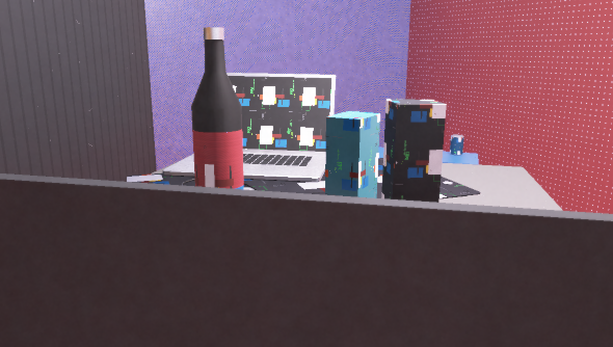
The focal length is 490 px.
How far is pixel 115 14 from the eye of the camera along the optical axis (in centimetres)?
122.4

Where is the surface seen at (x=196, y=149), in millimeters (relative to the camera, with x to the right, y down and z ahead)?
(-166, -37, 754)

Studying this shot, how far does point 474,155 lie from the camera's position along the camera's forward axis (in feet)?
9.251

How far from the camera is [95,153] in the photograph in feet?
3.854

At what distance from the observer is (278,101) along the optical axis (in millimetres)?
1303

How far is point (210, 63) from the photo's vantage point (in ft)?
2.410

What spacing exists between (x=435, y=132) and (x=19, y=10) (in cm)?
79.9

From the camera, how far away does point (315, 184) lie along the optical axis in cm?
103.0

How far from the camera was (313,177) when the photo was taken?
104.4 cm

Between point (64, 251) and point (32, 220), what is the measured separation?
0.044m

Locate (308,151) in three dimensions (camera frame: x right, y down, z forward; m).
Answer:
(0.005, -0.058, 1.275)

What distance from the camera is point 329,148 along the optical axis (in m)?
0.847

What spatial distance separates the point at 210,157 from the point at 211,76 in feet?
0.395

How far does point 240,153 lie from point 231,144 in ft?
0.086

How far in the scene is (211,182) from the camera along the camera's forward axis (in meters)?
0.754

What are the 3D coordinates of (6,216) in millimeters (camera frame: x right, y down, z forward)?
(-303, 44, 507)
